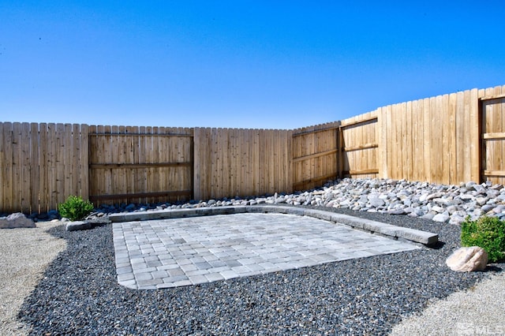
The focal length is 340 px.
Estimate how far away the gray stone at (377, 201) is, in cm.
731.6
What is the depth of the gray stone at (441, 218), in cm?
580.7
